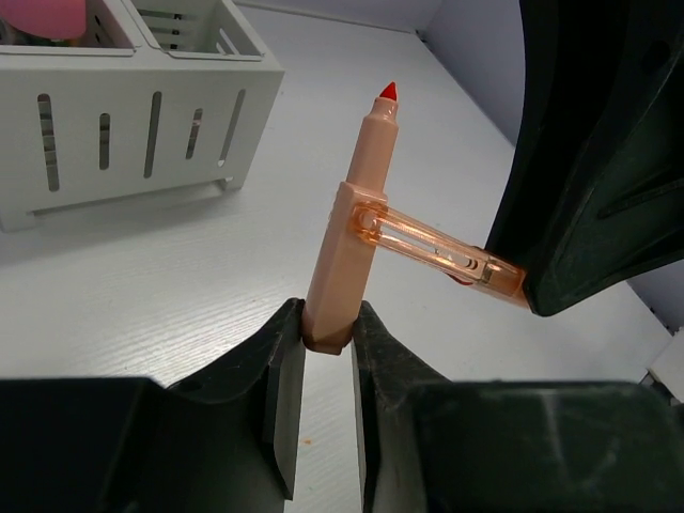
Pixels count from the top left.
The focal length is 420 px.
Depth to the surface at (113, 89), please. Roughly 24.3 cm
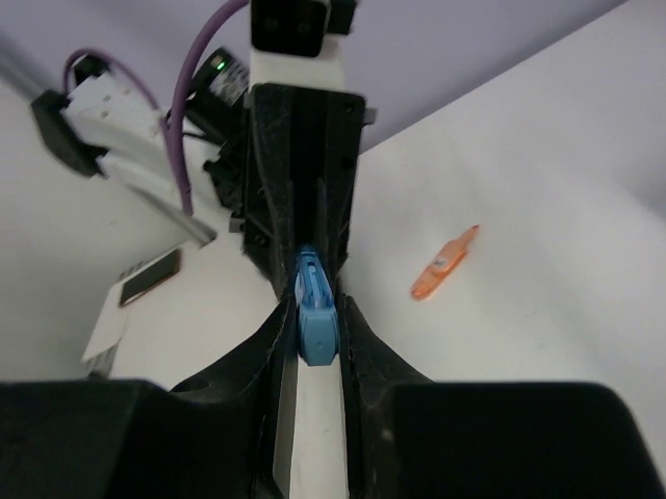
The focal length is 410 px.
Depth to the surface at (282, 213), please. Roughly 21.1 cm
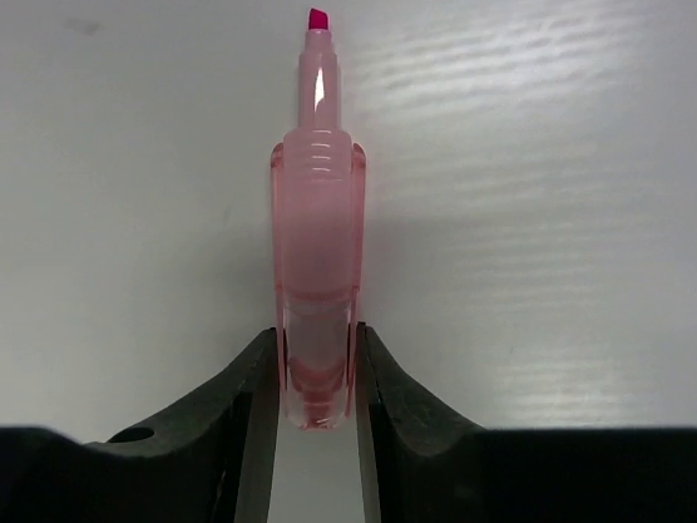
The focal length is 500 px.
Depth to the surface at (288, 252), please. Roughly 14.2 cm
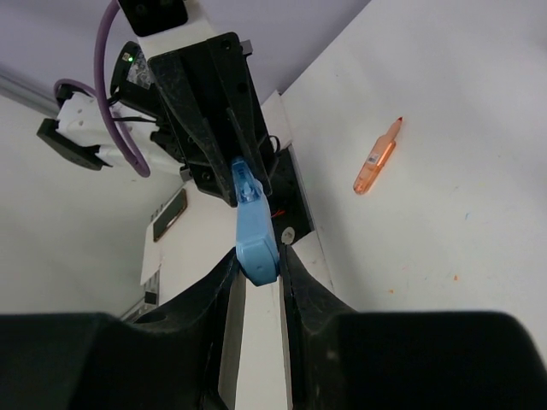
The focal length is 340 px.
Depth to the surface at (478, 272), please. Roughly 32.1 cm
